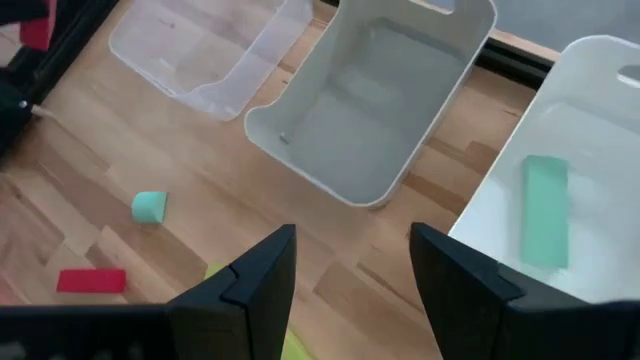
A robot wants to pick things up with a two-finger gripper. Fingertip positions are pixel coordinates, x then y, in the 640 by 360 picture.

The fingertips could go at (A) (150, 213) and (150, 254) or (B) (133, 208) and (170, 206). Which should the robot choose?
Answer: B

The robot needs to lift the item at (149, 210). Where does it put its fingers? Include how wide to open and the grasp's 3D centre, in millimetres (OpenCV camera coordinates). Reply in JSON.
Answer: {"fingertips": [[149, 227], [151, 188]], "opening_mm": 46, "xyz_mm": [-202, 31, 372]}

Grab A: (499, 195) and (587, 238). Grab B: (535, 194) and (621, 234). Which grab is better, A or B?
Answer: A

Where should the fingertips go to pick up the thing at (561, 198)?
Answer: [[506, 209], [576, 216]]

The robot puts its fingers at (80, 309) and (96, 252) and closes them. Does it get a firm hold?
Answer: Yes

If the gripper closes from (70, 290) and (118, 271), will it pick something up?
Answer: No

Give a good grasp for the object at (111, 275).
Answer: [[91, 301], [98, 260]]

